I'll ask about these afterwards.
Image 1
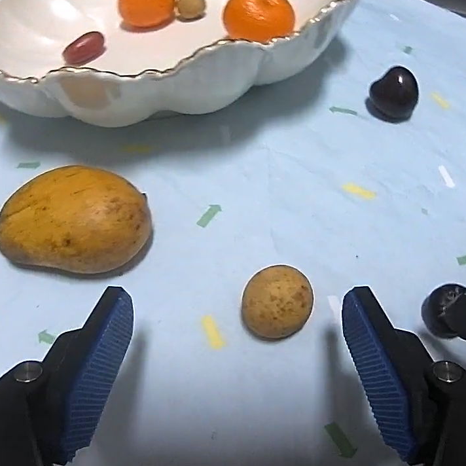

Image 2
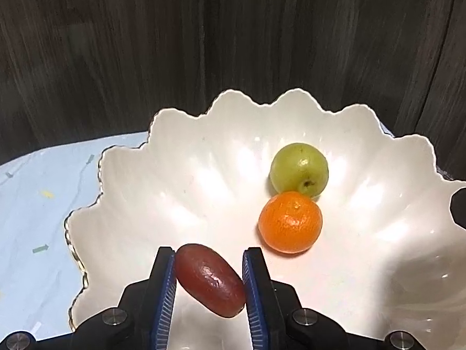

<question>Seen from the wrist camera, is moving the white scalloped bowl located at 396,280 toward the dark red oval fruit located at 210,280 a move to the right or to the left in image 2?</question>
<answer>Left.</answer>
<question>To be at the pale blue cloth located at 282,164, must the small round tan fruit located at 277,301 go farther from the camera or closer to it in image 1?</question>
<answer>Farther.</answer>
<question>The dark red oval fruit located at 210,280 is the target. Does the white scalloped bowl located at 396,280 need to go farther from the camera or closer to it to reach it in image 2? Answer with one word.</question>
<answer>Closer.</answer>
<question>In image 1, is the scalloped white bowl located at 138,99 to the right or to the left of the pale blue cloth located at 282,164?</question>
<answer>Left.</answer>
